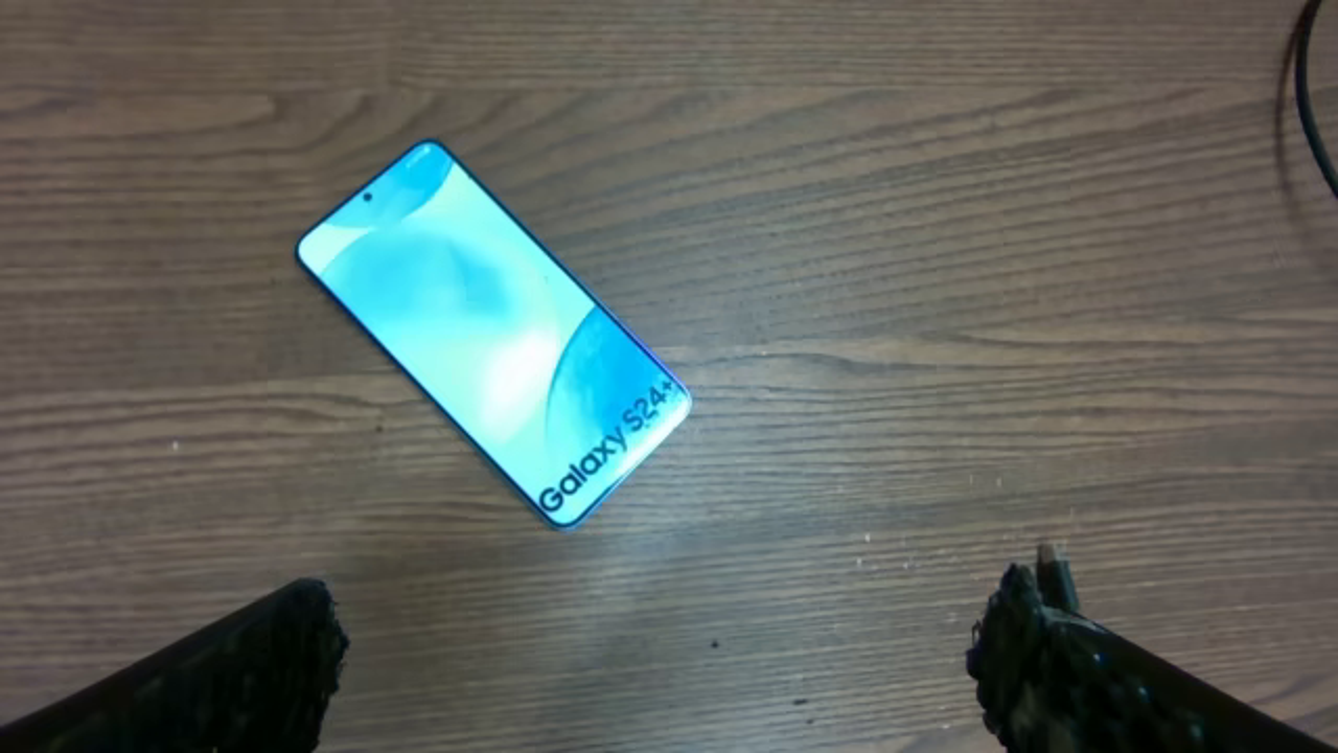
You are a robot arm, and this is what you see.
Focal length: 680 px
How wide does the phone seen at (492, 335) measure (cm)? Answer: 7.2
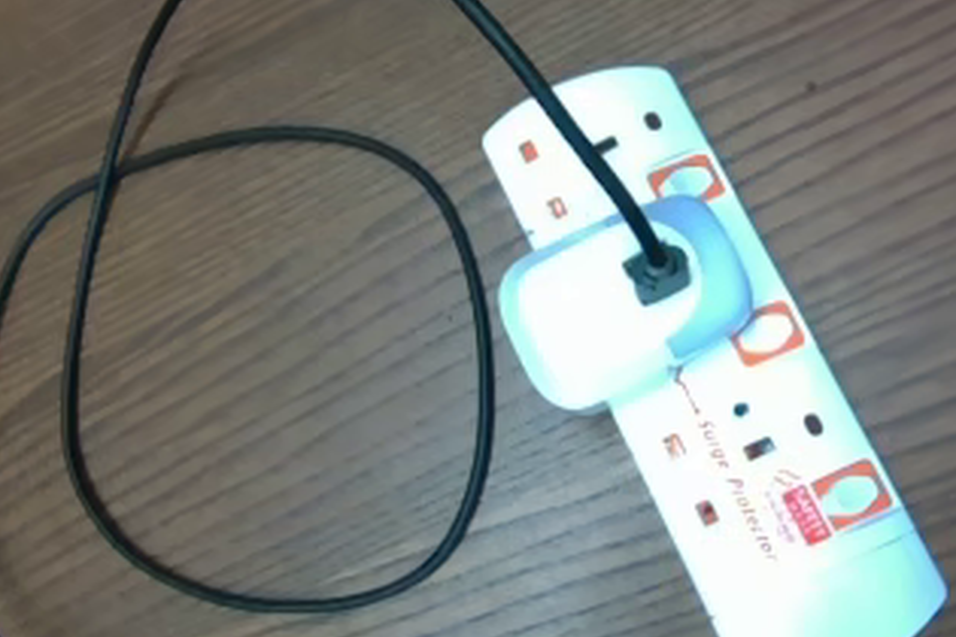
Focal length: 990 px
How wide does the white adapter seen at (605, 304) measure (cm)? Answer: 4.7
